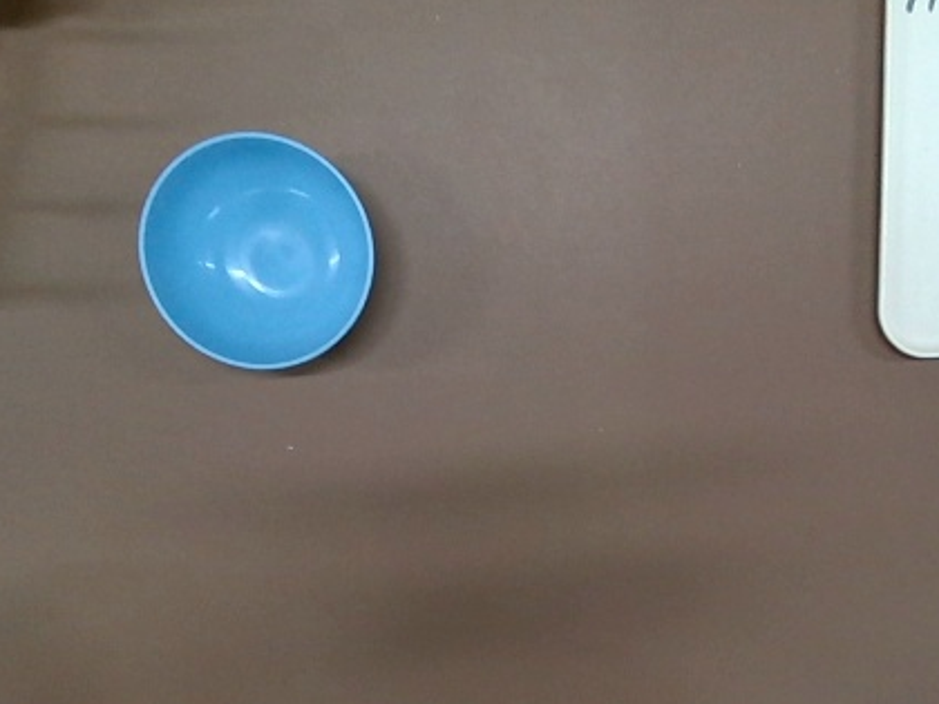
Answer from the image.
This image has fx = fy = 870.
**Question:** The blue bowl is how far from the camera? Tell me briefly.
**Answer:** 20.9 inches.

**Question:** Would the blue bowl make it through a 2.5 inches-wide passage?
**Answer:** No

